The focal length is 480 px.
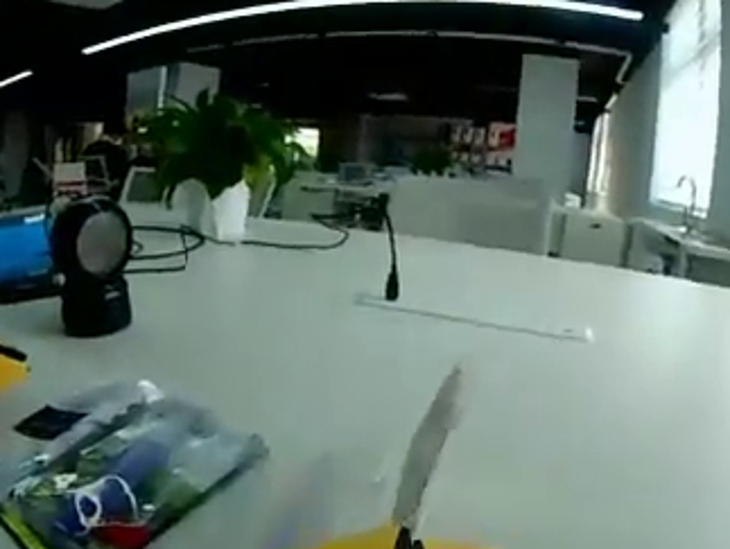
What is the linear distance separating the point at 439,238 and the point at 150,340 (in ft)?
2.98

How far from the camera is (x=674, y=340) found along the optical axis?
0.51m

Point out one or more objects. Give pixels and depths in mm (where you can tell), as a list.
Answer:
- thin clear sheet packet (428, 450)
- white desk (694, 468): 254 mm

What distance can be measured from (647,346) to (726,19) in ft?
8.63

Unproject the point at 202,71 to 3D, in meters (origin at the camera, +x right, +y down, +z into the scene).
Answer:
(-2.021, -2.447, 5.204)

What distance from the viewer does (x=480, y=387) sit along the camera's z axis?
15.20 inches

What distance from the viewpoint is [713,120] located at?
222.5 centimetres

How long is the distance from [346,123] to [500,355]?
5.14m

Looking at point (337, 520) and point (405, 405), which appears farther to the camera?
point (405, 405)

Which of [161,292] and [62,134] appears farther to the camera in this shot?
[62,134]

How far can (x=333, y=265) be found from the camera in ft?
2.62

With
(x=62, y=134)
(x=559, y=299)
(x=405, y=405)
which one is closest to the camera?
(x=405, y=405)

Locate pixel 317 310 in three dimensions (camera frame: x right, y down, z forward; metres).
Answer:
(-0.056, 0.042, 0.563)

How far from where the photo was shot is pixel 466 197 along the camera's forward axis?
123.6cm

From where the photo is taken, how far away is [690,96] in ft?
8.59

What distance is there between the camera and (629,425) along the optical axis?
31.7 centimetres

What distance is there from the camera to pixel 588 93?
15.816 ft

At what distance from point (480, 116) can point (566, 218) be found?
2.58m
